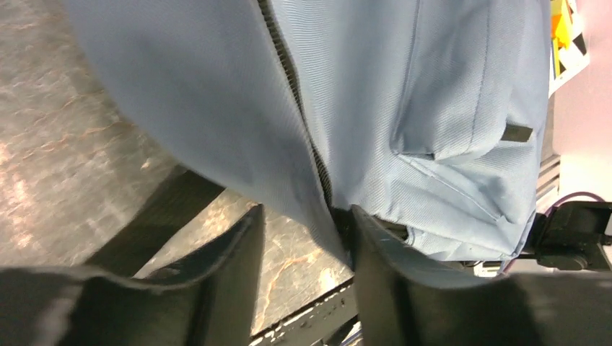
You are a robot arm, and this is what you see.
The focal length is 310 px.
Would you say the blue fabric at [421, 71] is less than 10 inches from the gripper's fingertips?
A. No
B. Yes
B. Yes
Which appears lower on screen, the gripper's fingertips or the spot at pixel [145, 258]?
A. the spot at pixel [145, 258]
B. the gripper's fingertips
A. the spot at pixel [145, 258]
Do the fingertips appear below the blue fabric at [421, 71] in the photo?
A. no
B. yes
B. yes
